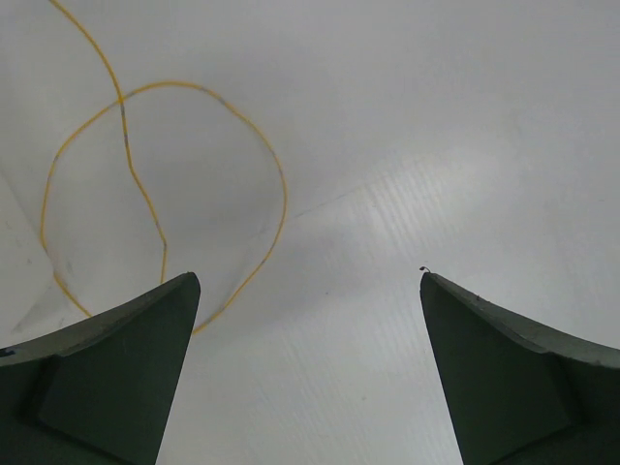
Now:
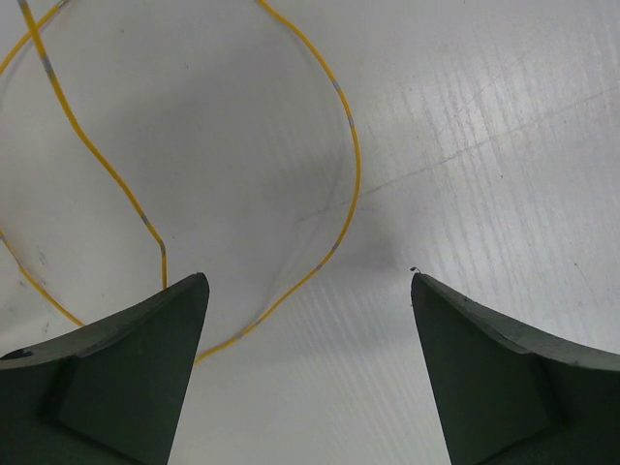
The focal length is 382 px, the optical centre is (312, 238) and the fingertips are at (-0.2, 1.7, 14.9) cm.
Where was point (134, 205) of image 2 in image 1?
[152, 214]
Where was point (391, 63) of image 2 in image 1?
[306, 141]
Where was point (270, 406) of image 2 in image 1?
[229, 380]
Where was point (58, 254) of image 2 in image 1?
[83, 262]
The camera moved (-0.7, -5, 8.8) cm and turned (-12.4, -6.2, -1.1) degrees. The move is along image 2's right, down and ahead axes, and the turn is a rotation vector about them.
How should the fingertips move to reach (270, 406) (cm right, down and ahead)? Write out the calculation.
Match in image 1: (229, 380)
Lens distortion: small
With the camera's turn undone = (229, 380) rotated by (12.4, 6.2, 1.1) degrees = (273, 289)
Disparity in y = 289 - 406 = -117 px
Pixels from centre = 289 - 238 = 51 px
Depth = (focal length · move down - pixels from centre · move ahead) / disparity = (382 · (-5) - 51 · 8.8) / (-117) = (-1910 - 448.8) / (-117) = -2358.8 / (-117) = 20.2 cm
Right of the camera = (x - centre x) · depth / focal length = (270 - 312) · 20.2 / 382 = -2.2 cm
Down from the camera = (y - centre y) · depth / focal length = (406 - 238) · 20.2 / 382 = 8.9 cm
From the fingertips = (right, down, depth) - fingertips = (-2.2, 8.9, 20.2) - (-0.2, 1.7, 14.9) = (-2.0, 7.2, 5.3) cm
Would the fingertips close on that exact spot? no
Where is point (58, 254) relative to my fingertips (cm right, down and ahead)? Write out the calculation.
Match in image 1: (83, 262)
Lens distortion: small
With the camera's turn undone = (83, 262) rotated by (12.4, 6.2, 1.1) degrees = (134, 176)
Disparity in y = 176 - 254 = -78 px
Pixels from centre = 176 - 238 = -62 px
Depth = (focal length · move down - pixels from centre · move ahead) / disparity = (382 · (-5) - (-62) · 8.8) / (-78) = (-1910 - (-545.6)) / (-78) = -1364.4 / (-78) = 17.5 cm
Right of the camera = (x - centre x) · depth / focal length = (58 - 312) · 17.5 / 382 = -11.6 cm
Down from the camera = (y - centre y) · depth / focal length = (254 - 238) · 17.5 / 382 = 0.7 cm
From the fingertips = (right, down, depth) - fingertips = (-11.6, 0.7, 17.5) - (-0.2, 1.7, 14.9) = (-11.4, -1.0, 2.6) cm
Would the fingertips close on that exact spot? no
